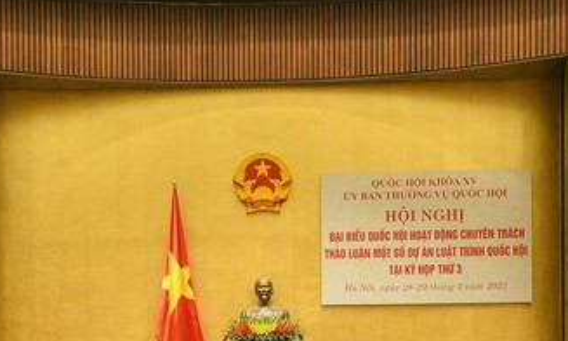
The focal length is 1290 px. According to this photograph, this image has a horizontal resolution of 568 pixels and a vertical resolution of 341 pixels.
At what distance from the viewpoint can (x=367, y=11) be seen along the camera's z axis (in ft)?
69.9

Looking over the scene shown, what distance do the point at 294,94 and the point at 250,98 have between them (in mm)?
733

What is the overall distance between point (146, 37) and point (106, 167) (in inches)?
90.3

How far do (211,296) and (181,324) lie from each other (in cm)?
96

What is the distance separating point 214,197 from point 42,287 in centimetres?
325

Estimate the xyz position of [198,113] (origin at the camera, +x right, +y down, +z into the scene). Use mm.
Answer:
(-1437, -951, 21852)

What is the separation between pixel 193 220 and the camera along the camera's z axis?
71.2 feet

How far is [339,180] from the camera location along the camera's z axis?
70.5 feet

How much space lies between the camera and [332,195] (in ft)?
70.5

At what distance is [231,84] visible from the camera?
21.6 m

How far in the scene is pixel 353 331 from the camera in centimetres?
2118

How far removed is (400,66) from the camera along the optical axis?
21054mm

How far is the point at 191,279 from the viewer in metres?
21.6

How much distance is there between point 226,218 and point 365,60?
3.51m

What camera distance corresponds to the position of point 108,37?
21.3 metres

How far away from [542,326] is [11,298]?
8771 millimetres

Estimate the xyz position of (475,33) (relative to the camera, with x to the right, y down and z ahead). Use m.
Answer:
(3.04, -2.17, 20.69)

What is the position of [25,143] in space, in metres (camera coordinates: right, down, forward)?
(-4.37, -0.45, 21.83)
